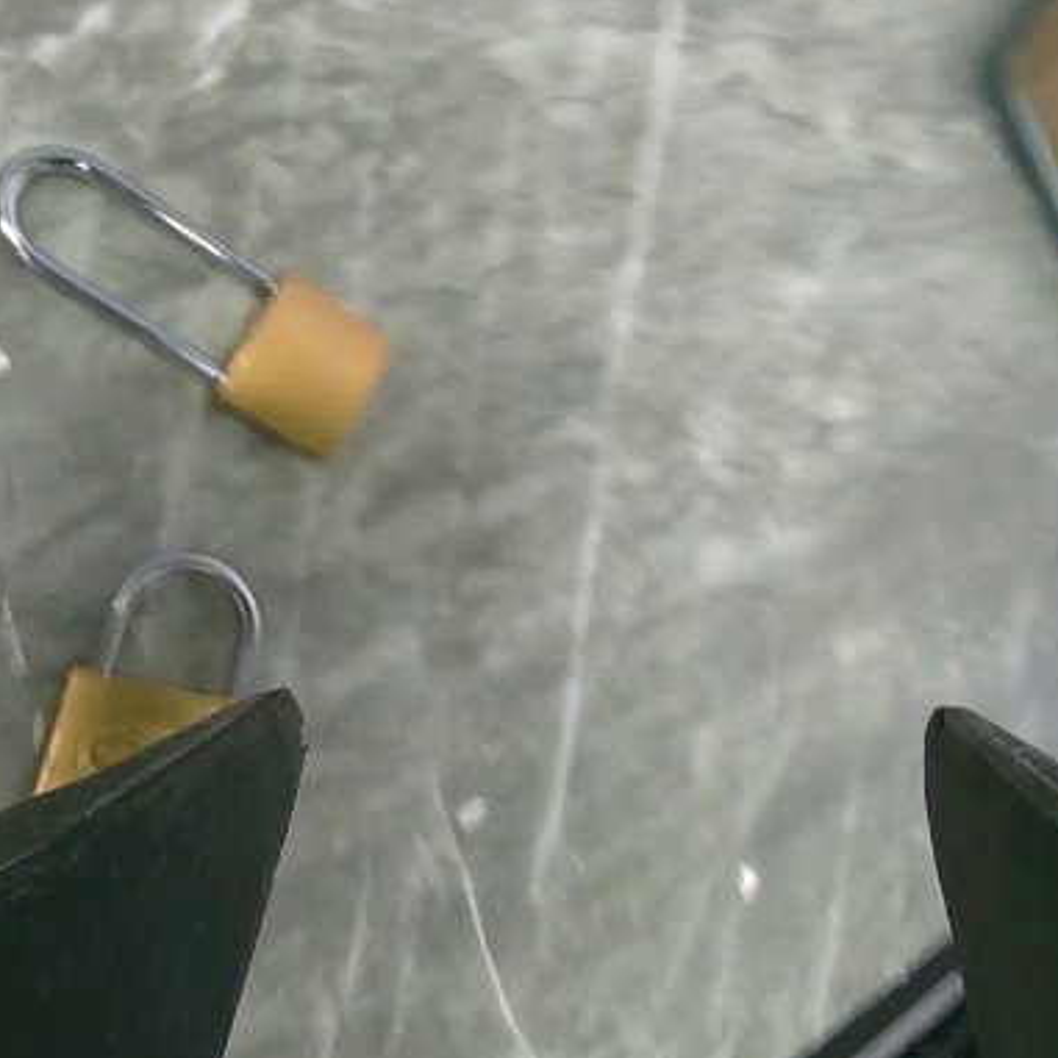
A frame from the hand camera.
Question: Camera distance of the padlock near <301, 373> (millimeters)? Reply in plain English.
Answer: In this image, the depth of the padlock near <301, 373> is roughly 215 mm.

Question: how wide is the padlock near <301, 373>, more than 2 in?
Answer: nope

